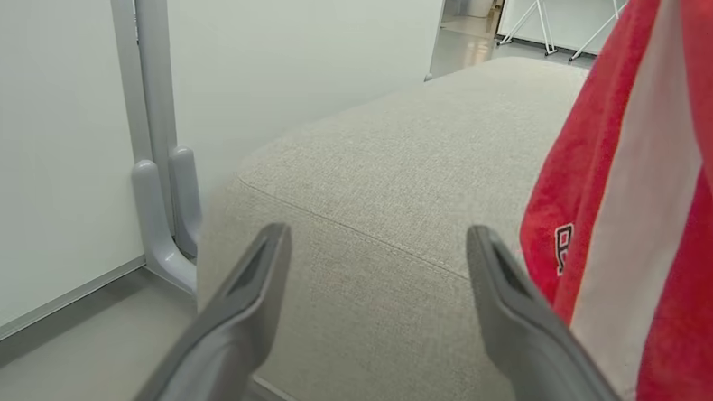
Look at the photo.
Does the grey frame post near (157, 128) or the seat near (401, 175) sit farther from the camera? The grey frame post is deeper.
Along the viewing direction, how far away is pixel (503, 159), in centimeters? Around 46.9 centimeters.
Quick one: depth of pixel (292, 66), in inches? It's about 33.7 inches away.
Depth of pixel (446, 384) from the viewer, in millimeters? Its depth is about 339 millimeters.
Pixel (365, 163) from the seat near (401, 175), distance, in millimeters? They're about 39 millimeters apart.
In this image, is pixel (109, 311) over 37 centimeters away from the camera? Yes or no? Yes.
